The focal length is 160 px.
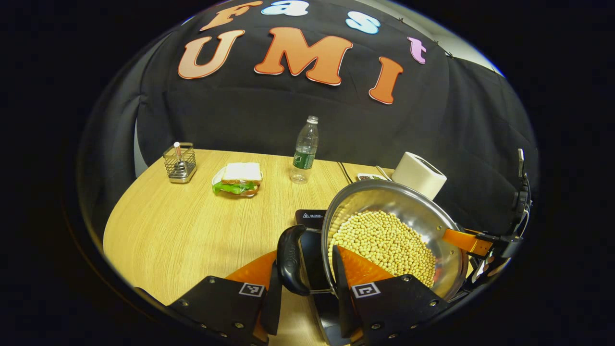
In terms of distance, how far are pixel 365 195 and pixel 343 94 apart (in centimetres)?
54.1

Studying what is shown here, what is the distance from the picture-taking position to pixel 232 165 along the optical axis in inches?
16.49

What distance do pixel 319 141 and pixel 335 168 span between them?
176 mm

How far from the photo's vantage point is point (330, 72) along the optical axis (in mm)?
492

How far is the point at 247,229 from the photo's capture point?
11.27 inches

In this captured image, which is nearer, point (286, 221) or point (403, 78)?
point (286, 221)

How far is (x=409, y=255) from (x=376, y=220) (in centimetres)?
10.6

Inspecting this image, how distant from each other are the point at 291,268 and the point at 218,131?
70.5 cm

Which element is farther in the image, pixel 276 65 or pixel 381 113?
pixel 381 113

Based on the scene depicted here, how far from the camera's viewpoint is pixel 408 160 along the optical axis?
0.508 m

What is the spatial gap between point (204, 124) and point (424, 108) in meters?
1.158

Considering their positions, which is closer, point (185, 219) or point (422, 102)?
point (185, 219)

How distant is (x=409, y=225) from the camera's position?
0.256m

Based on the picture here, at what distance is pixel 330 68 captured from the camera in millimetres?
479

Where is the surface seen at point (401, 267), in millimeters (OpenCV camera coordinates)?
(153, 169, 171)

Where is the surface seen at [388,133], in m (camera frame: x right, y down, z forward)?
(0.430, -0.256, 0.704)

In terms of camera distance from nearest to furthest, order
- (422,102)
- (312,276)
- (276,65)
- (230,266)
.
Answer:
1. (312,276)
2. (230,266)
3. (276,65)
4. (422,102)

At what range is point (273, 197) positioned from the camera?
1.318 ft

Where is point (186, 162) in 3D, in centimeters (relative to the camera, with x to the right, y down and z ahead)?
(-35.7, -4.5, 34.8)

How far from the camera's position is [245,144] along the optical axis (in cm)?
65.8

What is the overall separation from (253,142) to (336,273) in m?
0.678

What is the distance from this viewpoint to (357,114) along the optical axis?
0.630 metres

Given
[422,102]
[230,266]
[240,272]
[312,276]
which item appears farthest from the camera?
[422,102]
